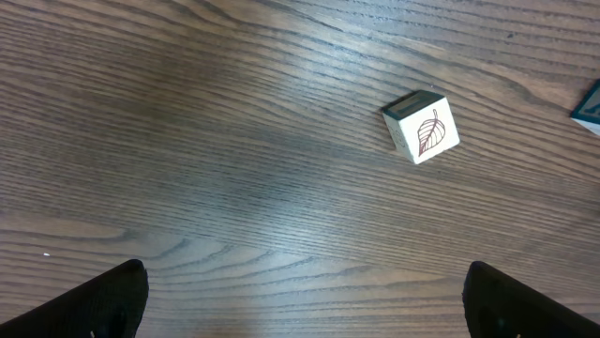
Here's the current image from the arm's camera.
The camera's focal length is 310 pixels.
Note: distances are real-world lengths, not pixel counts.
The direct distance between the point at (x=120, y=162) and the point at (x=320, y=257) works out to 0.157 m.
The camera depth at the point at (x=510, y=112) is 0.208 m.
Between the point at (x=214, y=124) and the point at (x=510, y=112), the distance is 0.200 m.
Going straight from the point at (x=347, y=132) to the point at (x=81, y=22) covers 0.167 m.
Relative to the camera, the point at (x=320, y=257) sits at a depth of 0.238 m.
The distance from the camera to the point at (x=214, y=124) comes out to 0.193 m.
From the lens, the point at (x=413, y=39) is about 0.185 m away.
